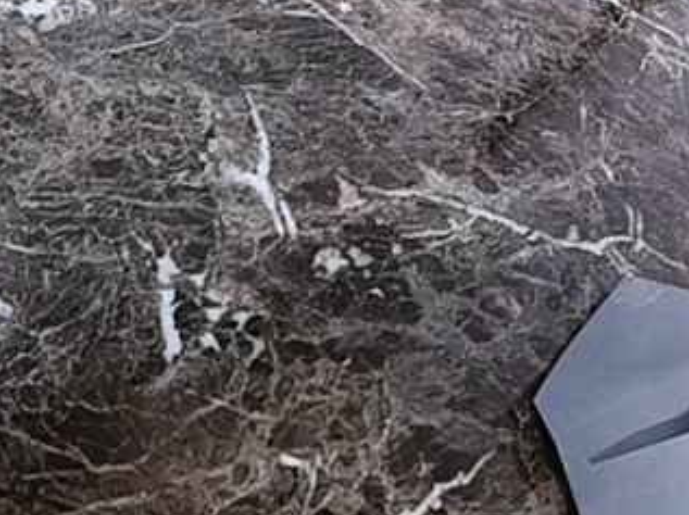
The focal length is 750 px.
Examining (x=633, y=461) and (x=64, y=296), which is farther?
(x=633, y=461)

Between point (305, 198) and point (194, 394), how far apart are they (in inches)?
3.89

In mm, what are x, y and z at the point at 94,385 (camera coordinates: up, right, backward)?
(-39, -77, -219)

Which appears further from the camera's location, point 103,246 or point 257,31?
point 257,31

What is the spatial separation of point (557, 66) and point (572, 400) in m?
0.25

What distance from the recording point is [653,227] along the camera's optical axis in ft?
1.40

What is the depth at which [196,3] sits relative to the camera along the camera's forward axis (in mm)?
326

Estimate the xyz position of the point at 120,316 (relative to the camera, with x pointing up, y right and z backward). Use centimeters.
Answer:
(-1.9, -7.3, -23.5)

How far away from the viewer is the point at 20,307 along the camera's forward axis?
0.719ft

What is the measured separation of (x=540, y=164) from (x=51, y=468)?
296 millimetres

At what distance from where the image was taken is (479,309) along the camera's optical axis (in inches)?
12.50

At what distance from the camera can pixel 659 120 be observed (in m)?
0.51

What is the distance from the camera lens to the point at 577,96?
0.46 metres

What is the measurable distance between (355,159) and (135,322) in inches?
5.15

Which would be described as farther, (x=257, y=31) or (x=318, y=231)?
(x=257, y=31)

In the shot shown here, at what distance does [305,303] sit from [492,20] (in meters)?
0.27

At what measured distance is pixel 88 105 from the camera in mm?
269

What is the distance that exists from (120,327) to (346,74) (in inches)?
6.96

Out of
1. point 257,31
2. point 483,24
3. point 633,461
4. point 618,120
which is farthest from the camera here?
point 618,120

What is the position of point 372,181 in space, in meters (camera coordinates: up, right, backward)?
(0.033, 0.012, -0.323)

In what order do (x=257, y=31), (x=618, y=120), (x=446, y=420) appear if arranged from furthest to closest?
(x=618, y=120) > (x=257, y=31) > (x=446, y=420)

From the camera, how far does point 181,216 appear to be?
26.6 centimetres

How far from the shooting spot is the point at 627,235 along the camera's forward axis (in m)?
0.41
